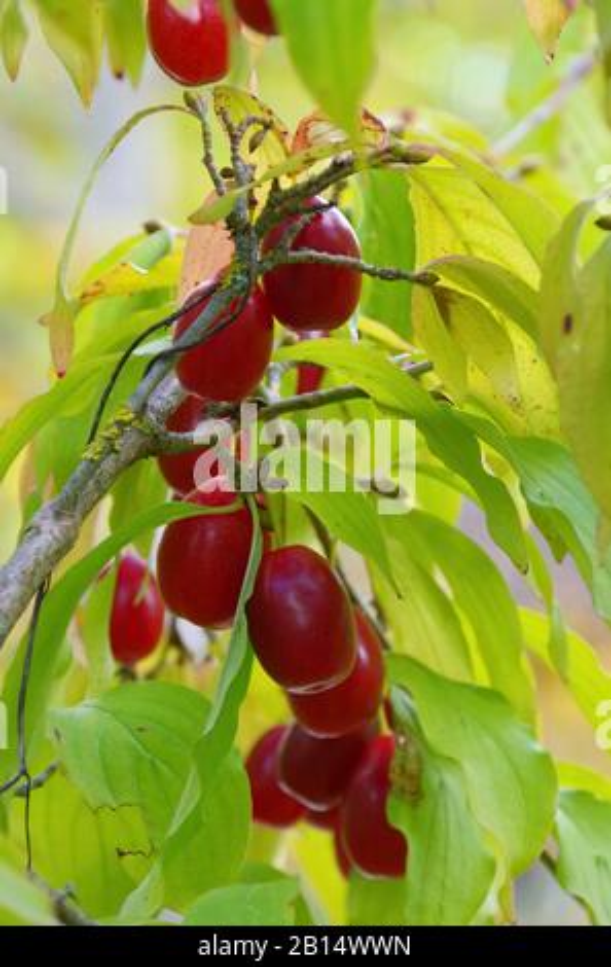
Operator: please estimate depth for the ripening berry near (x=315, y=280)
Use meters.
Robot: 0.283
Operator: What's the glossy red fruit near (x=301, y=622)'s width in meters?
Robot: 0.012
Operator: Can I get the width of the ripening berry near (x=315, y=280) in meters?
Robot: 0.011
Operator: What is the true 3D distance from the ripening berry near (x=315, y=280) to the glossy red fruit near (x=301, y=622) in meters?
Robot: 0.042
Operator: What's the end-to-end length of the ripening berry near (x=315, y=280) in meters?
Robot: 0.015
